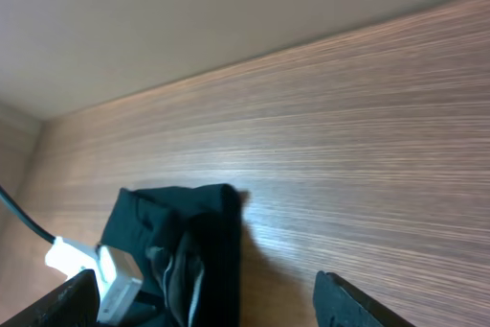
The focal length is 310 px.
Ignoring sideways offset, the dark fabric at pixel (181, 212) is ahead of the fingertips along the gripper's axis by 0.262 m.
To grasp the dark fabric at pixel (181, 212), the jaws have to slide left.
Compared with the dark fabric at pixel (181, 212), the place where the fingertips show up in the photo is lower.
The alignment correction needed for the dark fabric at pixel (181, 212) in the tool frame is 0.042 m left and 0.138 m down.
